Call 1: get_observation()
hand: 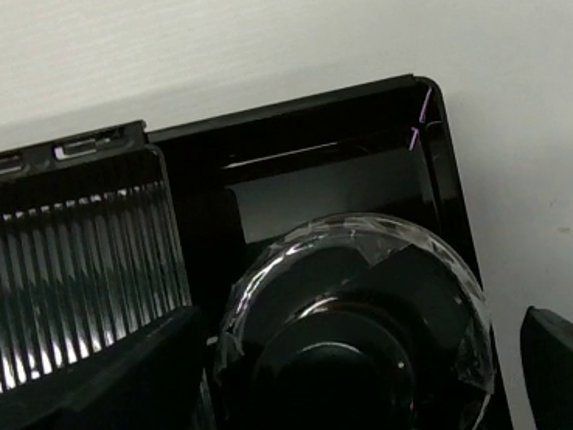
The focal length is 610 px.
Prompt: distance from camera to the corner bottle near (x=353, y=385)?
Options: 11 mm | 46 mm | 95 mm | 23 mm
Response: 95 mm

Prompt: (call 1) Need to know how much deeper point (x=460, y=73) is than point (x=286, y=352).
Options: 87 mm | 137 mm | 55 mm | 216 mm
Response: 137 mm

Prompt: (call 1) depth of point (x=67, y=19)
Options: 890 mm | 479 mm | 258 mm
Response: 258 mm

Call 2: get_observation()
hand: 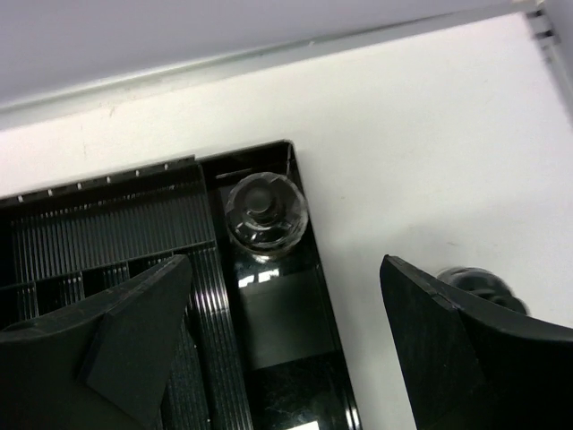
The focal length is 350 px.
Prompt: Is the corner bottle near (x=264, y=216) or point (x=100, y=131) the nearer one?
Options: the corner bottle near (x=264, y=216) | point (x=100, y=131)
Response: the corner bottle near (x=264, y=216)

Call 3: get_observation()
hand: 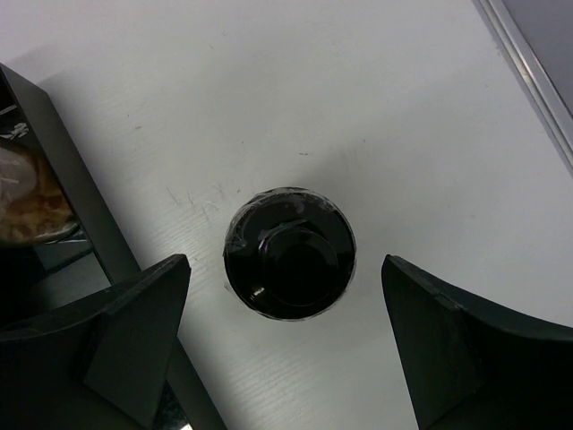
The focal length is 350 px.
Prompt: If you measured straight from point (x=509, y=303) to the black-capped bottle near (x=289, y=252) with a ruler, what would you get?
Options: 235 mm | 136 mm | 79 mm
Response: 235 mm

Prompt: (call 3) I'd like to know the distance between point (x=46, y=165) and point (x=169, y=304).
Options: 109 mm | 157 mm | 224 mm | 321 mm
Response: 157 mm

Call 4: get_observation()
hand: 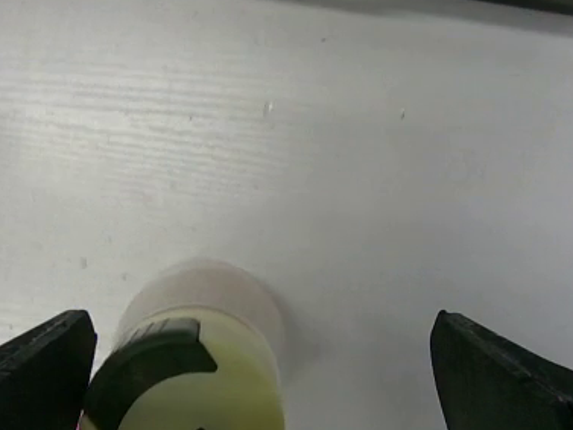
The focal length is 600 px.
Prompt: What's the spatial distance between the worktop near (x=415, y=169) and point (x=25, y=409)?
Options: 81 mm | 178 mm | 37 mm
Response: 178 mm

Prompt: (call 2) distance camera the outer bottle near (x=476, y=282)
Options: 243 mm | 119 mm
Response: 243 mm

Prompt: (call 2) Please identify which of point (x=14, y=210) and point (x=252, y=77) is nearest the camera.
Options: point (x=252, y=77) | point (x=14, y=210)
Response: point (x=14, y=210)

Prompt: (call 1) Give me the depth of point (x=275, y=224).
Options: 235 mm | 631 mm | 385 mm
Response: 235 mm

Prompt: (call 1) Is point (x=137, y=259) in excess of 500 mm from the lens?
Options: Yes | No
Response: No

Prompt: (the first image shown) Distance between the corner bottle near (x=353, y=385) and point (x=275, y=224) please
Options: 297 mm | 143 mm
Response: 143 mm

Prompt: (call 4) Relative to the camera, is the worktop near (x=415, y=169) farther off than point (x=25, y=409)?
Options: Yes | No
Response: Yes

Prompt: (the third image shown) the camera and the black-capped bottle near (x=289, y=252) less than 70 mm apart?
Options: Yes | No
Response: No

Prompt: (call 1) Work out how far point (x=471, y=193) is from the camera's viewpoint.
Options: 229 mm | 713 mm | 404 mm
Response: 229 mm

